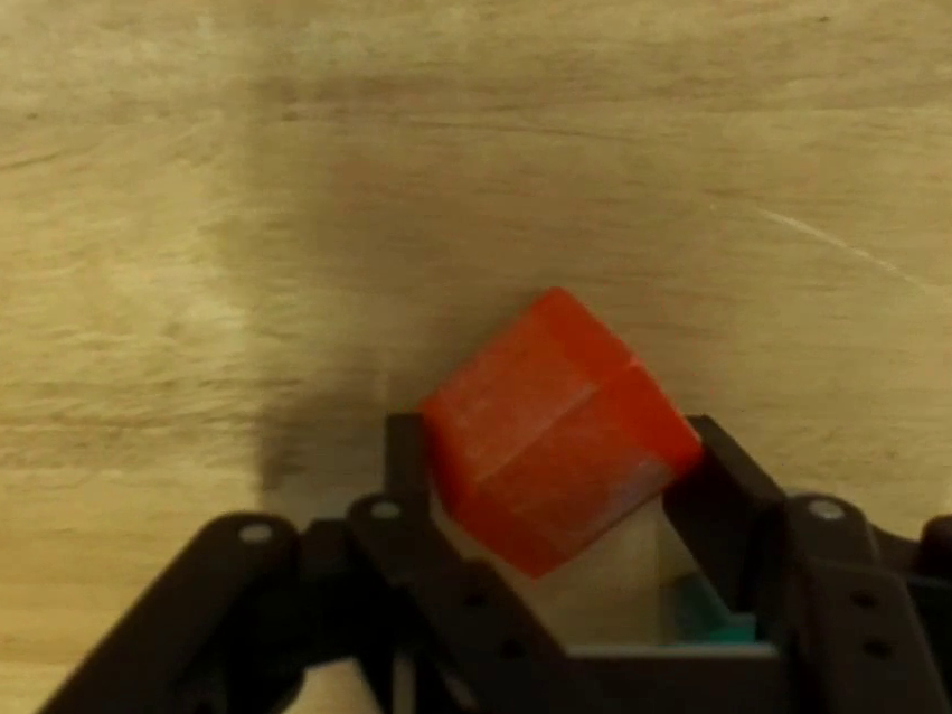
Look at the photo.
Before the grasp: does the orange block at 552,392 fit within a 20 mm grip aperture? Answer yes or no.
No.
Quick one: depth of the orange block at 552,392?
5.7 in.
